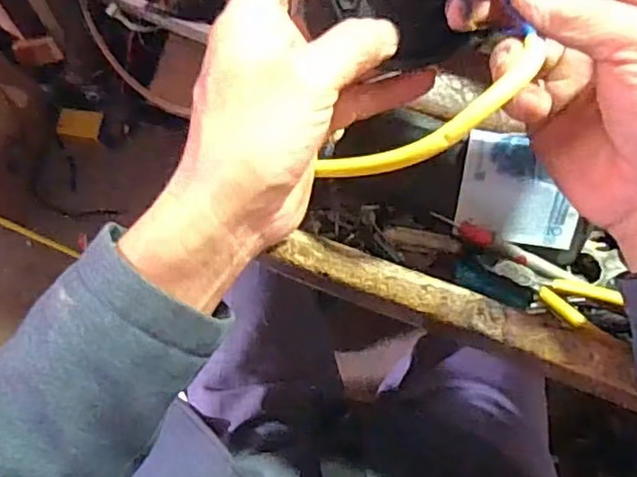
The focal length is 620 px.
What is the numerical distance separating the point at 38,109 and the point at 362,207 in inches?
30.65

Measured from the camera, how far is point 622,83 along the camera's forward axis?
0.255 m

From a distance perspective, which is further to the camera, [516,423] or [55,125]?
[55,125]

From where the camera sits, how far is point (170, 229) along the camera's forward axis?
0.817 feet

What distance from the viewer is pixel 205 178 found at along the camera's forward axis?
24.7cm

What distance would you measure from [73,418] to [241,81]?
6.37 inches

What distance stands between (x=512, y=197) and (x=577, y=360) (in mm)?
109

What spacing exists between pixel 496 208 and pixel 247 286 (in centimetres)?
21.6

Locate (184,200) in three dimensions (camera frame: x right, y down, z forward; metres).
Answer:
(-0.056, -0.016, 0.249)

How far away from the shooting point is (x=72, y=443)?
0.863ft

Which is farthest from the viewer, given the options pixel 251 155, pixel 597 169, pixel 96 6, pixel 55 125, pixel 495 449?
pixel 55 125

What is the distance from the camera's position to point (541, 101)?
27.5 cm

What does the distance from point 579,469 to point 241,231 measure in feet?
2.685

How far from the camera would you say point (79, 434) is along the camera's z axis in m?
0.263

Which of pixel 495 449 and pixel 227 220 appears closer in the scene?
pixel 227 220

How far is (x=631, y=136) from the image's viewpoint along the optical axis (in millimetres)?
262

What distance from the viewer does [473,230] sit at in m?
0.400

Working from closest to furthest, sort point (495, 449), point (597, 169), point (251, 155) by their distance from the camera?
point (251, 155), point (597, 169), point (495, 449)

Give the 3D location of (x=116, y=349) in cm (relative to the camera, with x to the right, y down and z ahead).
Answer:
(-8.6, 4.7, 25.5)

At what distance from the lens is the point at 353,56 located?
0.260 metres

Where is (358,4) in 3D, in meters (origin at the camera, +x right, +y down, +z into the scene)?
(0.017, -0.107, 0.285)

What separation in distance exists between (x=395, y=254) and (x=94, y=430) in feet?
0.746

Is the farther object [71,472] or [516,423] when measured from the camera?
[516,423]
